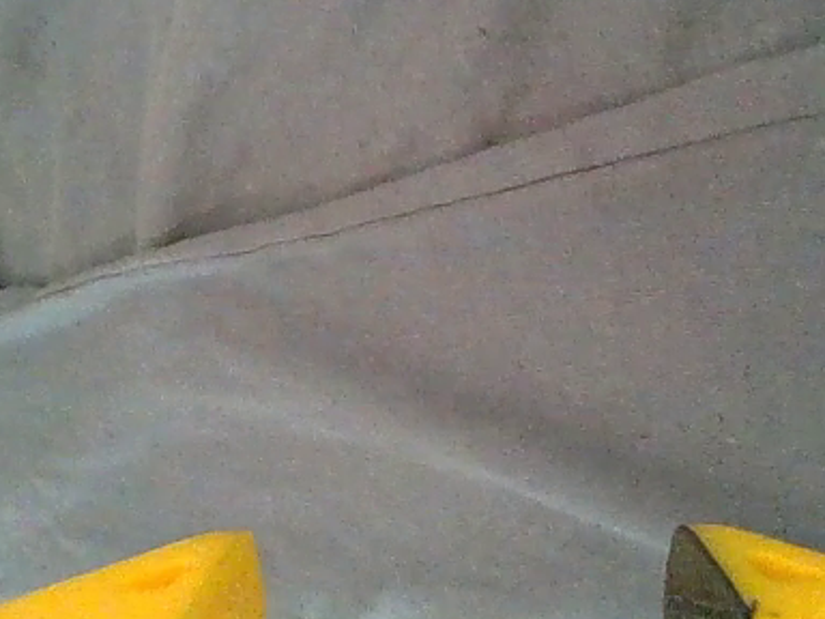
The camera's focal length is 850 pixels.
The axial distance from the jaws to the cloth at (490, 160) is 128 mm.
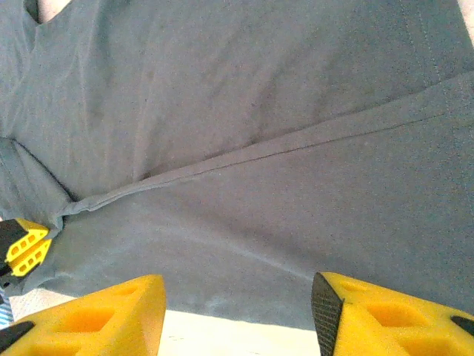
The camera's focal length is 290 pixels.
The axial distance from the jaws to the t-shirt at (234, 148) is 141 mm.
